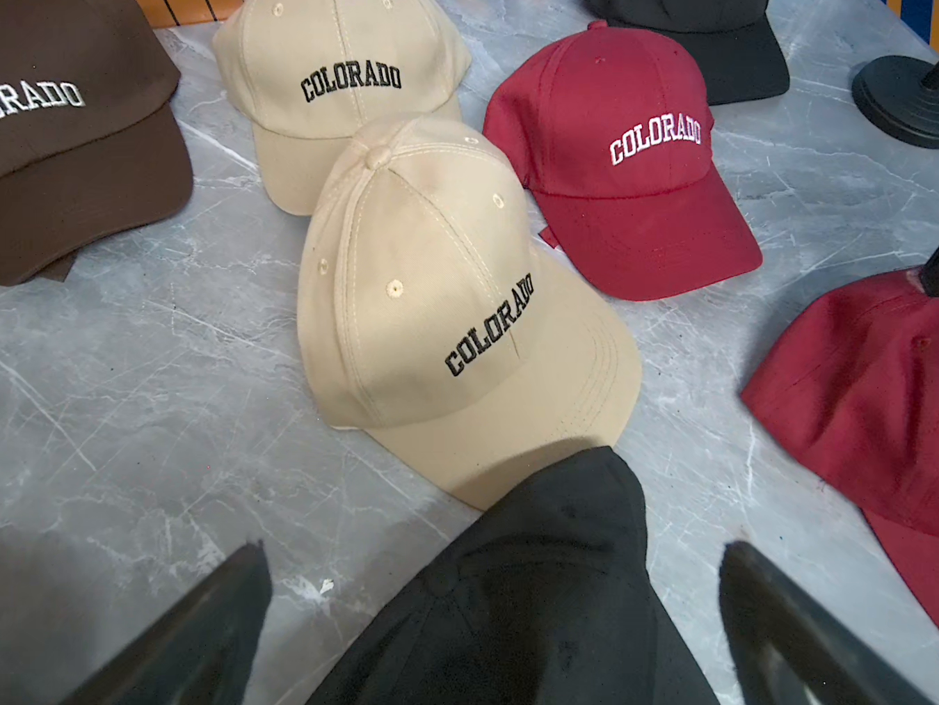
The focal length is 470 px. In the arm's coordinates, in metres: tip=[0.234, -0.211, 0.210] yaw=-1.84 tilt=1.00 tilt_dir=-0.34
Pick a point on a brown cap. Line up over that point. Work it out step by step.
Brown cap: at (32, 75)
Going straight down, the gripper lands at: (468, 583)
Error right in the image ≈ -0.307 m
Error up in the image ≈ 0.285 m
Image right, in the arm's axes = (cos(yaw), sin(yaw)) = (cos(-1.84), sin(-1.84)) = (-0.266, -0.964)
Image up, in the arm's axes = (-sin(yaw), cos(yaw)) = (0.964, -0.266)
Move = error right × image right + error up × image up = -0.307 × (-0.266, -0.964) + 0.285 × (0.964, -0.266) = (0.356, 0.220) m
Target = tip + move = (0.234, -0.211) + (0.356, 0.220) = (0.590, 0.009) m
Length of the move = √(0.356² + 0.220²) = 0.418 m
Lined up to begin with (within 0.02 m)? 0.418 ≥ 0.02, so no
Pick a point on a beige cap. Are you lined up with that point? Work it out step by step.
Beige cap: at (338, 49)
Going straight down, the gripper lands at: (468, 583)
Error right in the image ≈ -0.108 m
Error up in the image ≈ 0.330 m
Image right, in the arm's axes = (cos(yaw), sin(yaw)) = (cos(-1.84), sin(-1.84)) = (-0.266, -0.964)
Image up, in the arm's axes = (-sin(yaw), cos(yaw)) = (0.964, -0.266)
Move = error right × image right + error up × image up = -0.108 × (-0.266, -0.964) + 0.330 × (0.964, -0.266) = (0.347, 0.016) m
Target = tip + move = (0.234, -0.211) + (0.347, 0.016) = (0.581, -0.195) m
Length of the move = √(0.347² + 0.016²) = 0.347 m
Lined up (within 0.02 m)? 0.347 ≥ 0.02, so no
